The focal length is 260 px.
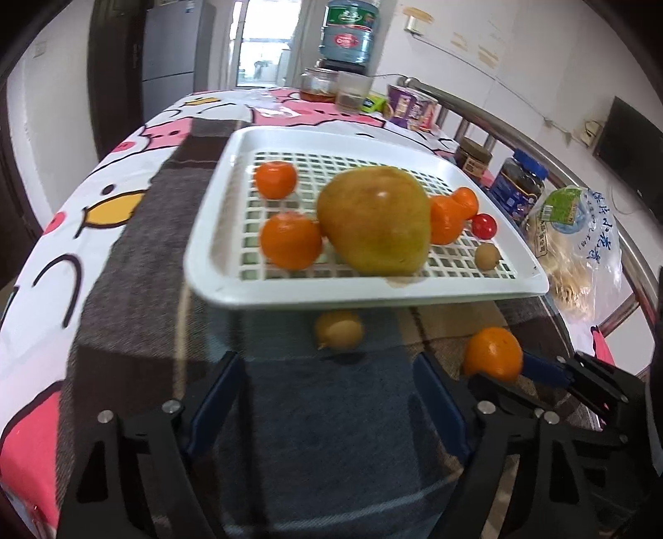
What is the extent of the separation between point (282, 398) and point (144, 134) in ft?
1.636

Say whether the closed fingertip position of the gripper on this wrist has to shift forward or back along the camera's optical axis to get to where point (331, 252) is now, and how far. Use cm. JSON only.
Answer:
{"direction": "forward", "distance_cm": 4.9}

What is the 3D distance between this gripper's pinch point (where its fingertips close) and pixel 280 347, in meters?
0.028

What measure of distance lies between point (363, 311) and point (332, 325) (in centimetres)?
3.9

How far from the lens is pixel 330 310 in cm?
13.8

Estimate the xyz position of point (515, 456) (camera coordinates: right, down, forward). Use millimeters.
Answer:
(132, 120, 111)

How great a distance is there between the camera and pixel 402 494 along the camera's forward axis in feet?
0.316

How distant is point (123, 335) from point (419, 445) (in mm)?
187

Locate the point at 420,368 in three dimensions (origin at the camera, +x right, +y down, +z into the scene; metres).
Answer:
(0.043, 0.038, 0.107)

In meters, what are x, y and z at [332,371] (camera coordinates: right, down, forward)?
(0.003, 0.048, 0.137)

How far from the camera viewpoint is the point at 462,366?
0.458ft

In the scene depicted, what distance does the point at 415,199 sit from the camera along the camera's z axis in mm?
129

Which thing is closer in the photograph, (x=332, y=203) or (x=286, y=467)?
(x=286, y=467)

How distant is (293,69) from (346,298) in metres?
3.041

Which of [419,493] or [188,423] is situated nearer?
[188,423]

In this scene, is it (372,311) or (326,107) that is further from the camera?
(326,107)

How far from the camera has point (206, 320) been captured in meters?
0.139

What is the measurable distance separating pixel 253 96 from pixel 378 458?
0.727 metres

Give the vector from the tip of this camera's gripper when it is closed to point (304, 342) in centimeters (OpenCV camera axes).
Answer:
(-1.3, -0.2, 1.4)

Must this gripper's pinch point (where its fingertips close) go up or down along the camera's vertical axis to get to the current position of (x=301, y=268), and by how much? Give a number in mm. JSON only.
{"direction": "up", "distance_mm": 45}

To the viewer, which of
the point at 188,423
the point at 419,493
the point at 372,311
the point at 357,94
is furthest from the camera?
the point at 357,94

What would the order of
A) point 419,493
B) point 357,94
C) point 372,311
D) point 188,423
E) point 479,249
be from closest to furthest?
point 188,423, point 419,493, point 372,311, point 479,249, point 357,94

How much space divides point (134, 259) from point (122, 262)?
0.038 ft

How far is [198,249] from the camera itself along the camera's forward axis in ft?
0.422

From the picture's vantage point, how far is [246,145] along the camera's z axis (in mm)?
250

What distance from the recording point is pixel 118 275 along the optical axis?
14.0 centimetres

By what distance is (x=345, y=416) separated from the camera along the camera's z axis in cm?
12.2
